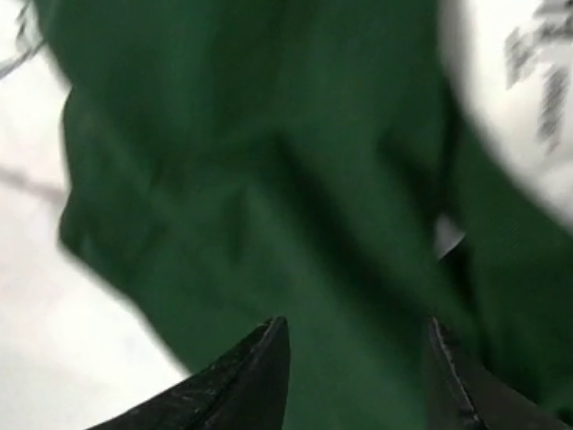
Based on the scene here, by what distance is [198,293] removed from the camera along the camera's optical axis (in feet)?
0.831

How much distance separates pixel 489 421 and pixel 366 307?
0.391 ft

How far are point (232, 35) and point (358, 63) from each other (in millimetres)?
47

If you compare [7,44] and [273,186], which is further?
[7,44]

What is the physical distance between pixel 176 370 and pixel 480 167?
16.7 cm

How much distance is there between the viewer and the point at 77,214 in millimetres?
272

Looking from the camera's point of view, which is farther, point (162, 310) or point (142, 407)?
point (162, 310)

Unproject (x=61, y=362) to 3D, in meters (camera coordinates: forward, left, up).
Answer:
(0.338, 0.118, -0.078)

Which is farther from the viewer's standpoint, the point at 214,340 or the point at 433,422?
the point at 214,340

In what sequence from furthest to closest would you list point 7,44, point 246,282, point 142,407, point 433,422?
point 7,44, point 246,282, point 433,422, point 142,407

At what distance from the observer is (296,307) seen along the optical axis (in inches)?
8.56

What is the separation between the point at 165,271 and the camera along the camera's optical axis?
0.854ft

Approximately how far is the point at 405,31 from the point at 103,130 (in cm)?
12.2

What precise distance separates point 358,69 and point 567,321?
0.101m

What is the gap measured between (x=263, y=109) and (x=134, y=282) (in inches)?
4.05

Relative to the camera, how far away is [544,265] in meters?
0.171

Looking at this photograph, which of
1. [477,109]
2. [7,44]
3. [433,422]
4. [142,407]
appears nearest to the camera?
[142,407]

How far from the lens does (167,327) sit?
0.876ft

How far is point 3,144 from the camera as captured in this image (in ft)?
1.044

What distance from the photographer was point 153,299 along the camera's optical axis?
0.878 feet

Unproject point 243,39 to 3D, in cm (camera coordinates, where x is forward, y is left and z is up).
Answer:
(21.4, 1.4, 5.8)

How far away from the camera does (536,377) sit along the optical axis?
0.581 ft

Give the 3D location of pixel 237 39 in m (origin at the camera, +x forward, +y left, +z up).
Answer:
(0.215, 0.016, 0.059)
